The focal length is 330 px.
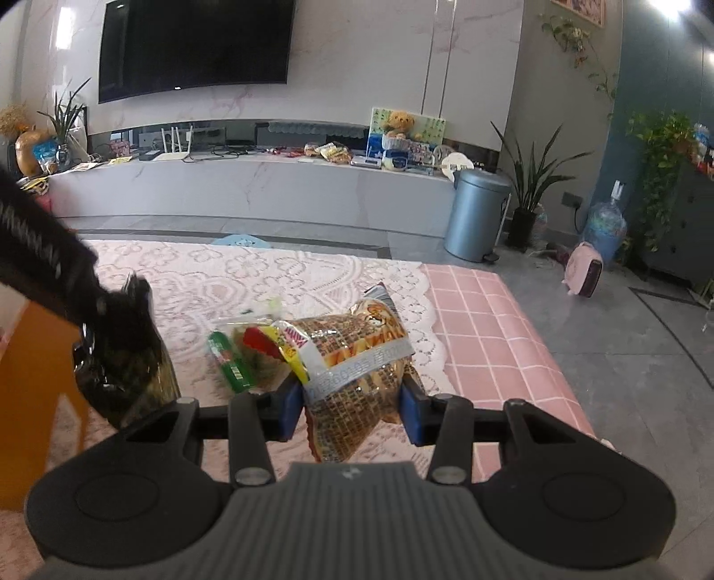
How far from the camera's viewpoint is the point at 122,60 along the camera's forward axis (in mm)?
1169

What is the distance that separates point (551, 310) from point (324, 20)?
5.741 ft

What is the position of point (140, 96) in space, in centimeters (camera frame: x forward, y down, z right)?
(138.6, -119.3, -123.8)

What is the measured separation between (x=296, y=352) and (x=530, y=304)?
1343 mm

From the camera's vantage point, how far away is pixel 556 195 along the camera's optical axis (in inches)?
69.62

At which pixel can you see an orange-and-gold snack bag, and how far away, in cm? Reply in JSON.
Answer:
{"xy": [358, 365], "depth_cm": 12.8}

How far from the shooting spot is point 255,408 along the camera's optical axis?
0.296 ft

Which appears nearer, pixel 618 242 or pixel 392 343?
pixel 392 343

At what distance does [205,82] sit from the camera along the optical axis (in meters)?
1.334

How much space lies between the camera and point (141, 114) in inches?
57.39

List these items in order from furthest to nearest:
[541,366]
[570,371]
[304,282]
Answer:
[570,371] → [304,282] → [541,366]

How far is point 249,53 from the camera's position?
1.261 m

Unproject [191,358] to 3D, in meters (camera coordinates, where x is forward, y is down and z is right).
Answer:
(0.277, 0.053, -0.147)

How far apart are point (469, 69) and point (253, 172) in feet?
4.123

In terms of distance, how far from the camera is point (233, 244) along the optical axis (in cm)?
103.5

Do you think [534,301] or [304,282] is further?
[534,301]

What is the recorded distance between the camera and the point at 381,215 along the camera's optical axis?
160.7cm

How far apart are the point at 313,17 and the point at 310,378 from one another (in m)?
1.835
